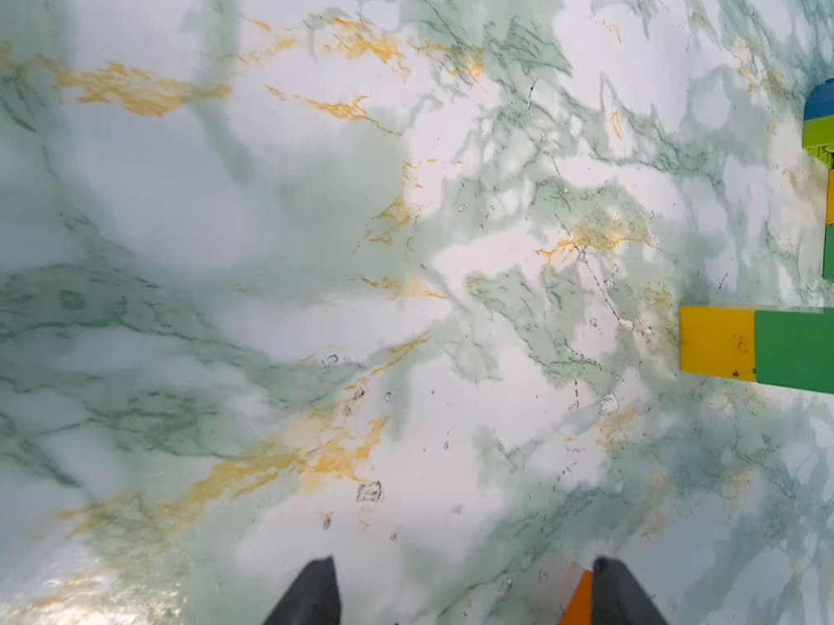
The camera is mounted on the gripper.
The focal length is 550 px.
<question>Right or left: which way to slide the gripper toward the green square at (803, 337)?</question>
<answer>right</answer>
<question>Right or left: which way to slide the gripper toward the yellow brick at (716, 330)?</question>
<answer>right</answer>
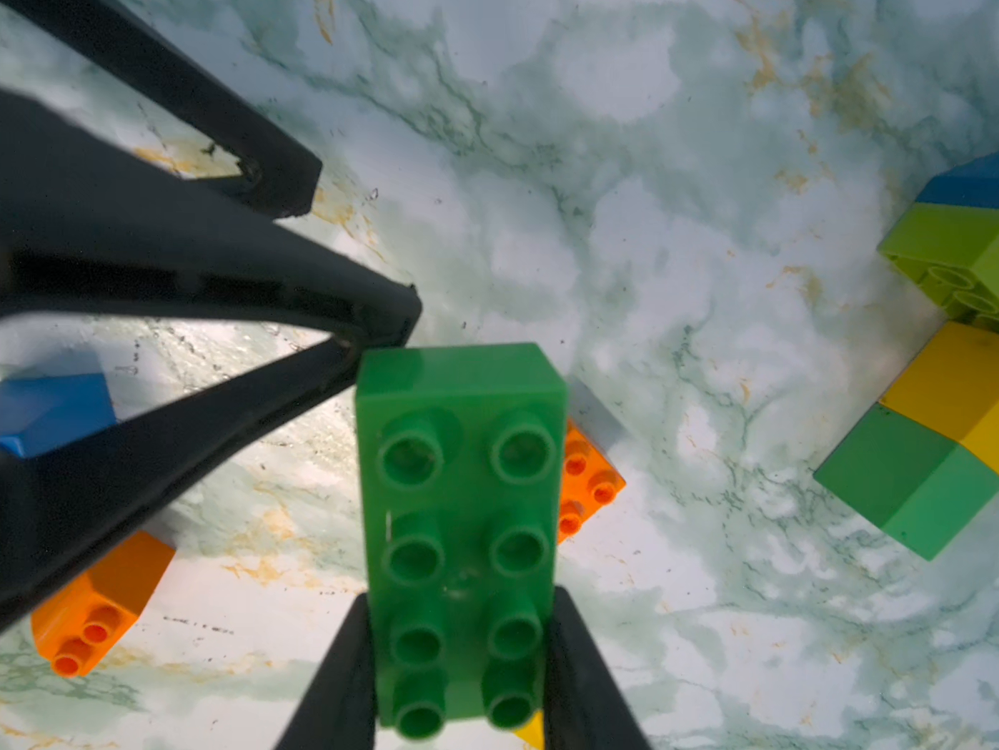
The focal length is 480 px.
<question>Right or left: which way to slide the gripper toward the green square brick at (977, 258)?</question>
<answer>right</answer>
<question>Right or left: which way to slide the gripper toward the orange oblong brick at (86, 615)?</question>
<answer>left</answer>
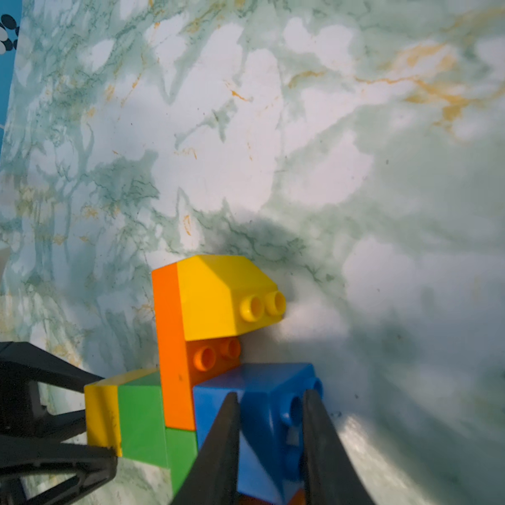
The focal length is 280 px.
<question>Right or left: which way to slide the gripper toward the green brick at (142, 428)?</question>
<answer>left</answer>
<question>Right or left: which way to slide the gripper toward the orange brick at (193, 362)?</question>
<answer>left</answer>
